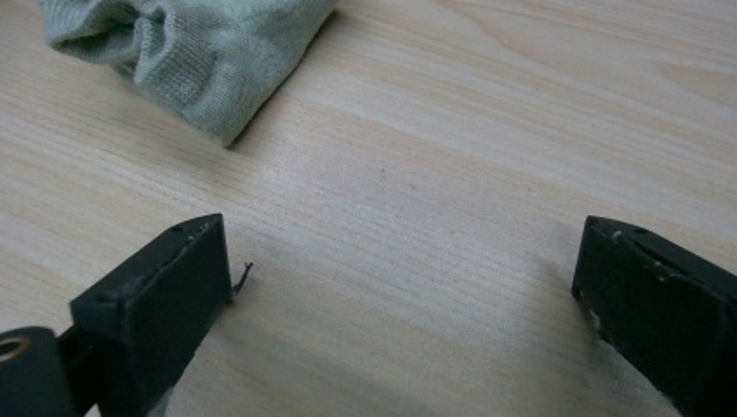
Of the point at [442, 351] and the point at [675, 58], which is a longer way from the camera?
the point at [675, 58]
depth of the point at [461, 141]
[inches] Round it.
5 inches
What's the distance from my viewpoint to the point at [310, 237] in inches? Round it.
4 inches
